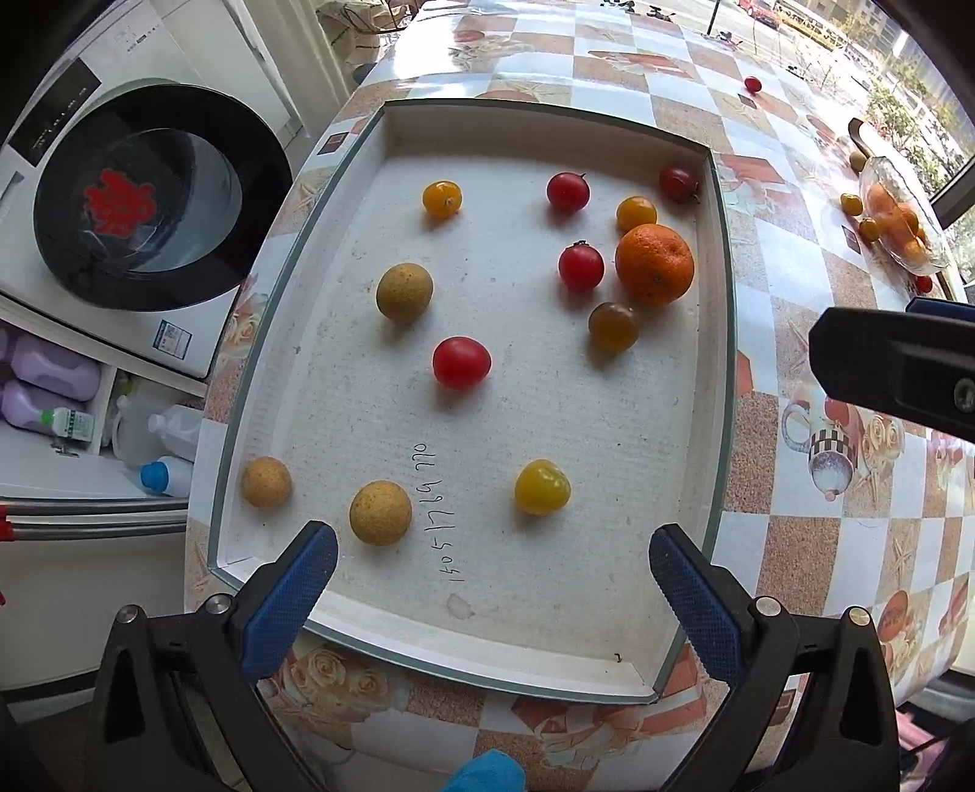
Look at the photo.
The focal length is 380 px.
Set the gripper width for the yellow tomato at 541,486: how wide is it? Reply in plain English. Width-wise, the yellow tomato at 541,486 comes in at 0.9 inches.
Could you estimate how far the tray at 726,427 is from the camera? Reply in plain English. The tray at 726,427 sits 5.2 inches from the camera.
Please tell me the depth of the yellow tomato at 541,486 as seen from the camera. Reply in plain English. Seen from the camera, the yellow tomato at 541,486 lies at a depth of 5.7 inches.
